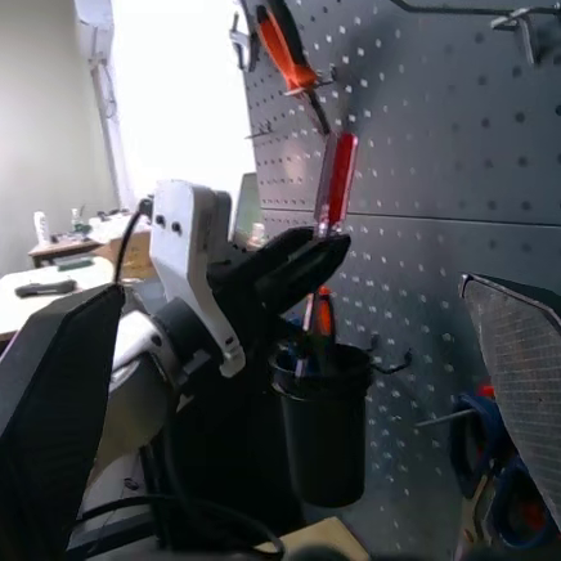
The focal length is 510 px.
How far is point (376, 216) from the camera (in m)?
0.41
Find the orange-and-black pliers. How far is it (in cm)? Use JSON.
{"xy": [277, 23], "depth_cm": 42.3}
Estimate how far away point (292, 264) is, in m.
0.31
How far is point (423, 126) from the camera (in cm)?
33.6
